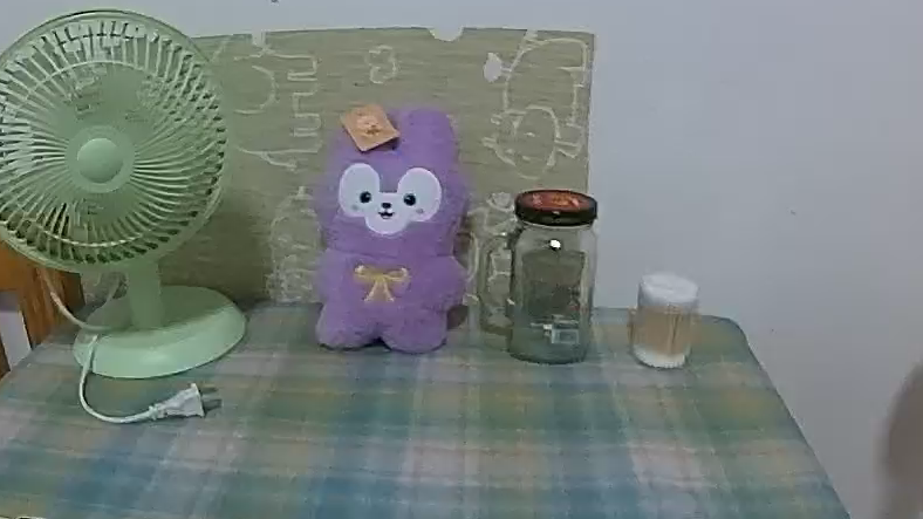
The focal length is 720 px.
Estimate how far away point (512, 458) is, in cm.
50.5
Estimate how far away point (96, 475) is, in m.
0.504
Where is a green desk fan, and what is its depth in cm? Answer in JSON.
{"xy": [94, 123], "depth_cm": 51.0}
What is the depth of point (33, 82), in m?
0.485
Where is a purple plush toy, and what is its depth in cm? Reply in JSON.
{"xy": [394, 203], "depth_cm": 63.0}
